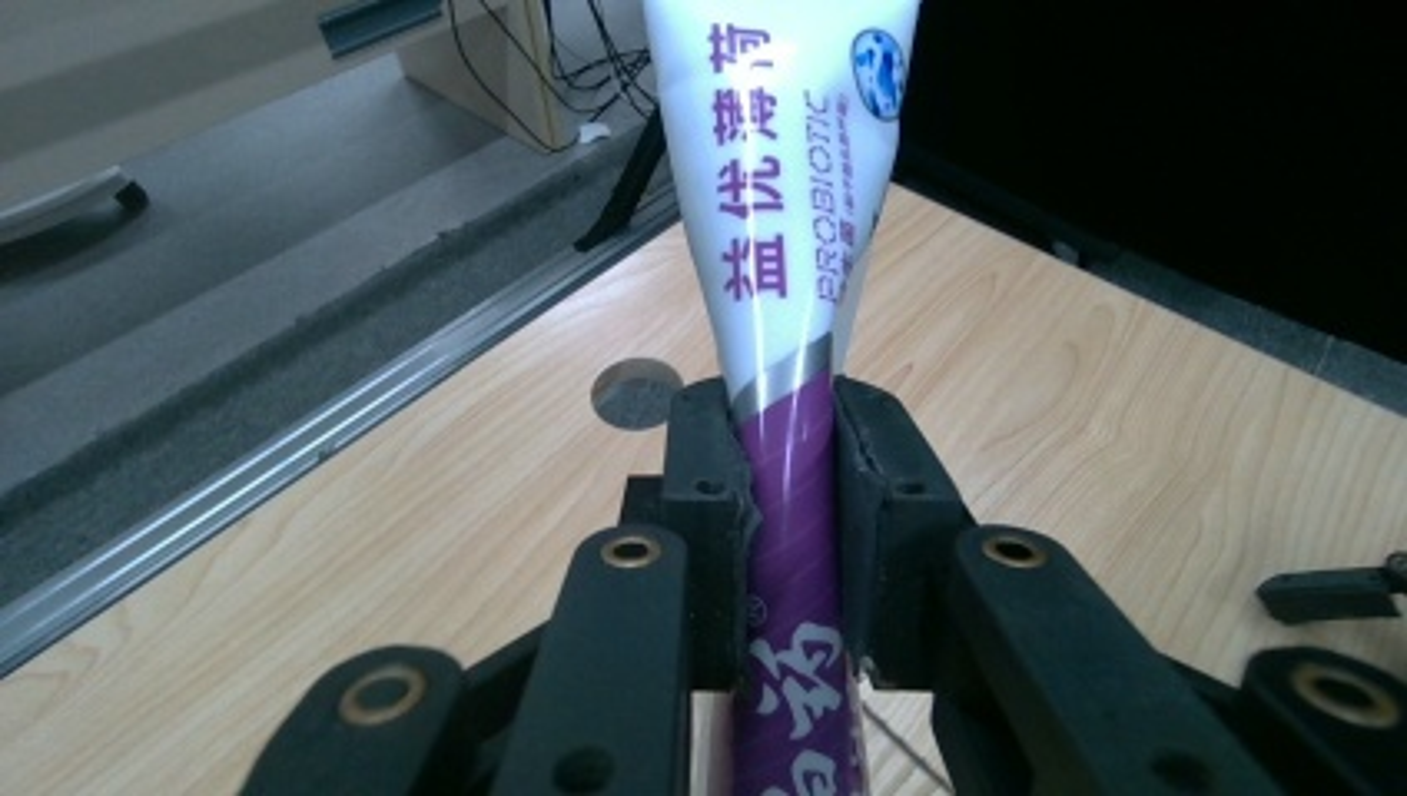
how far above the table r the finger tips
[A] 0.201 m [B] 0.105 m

A

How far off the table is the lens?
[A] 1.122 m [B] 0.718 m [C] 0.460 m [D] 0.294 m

D

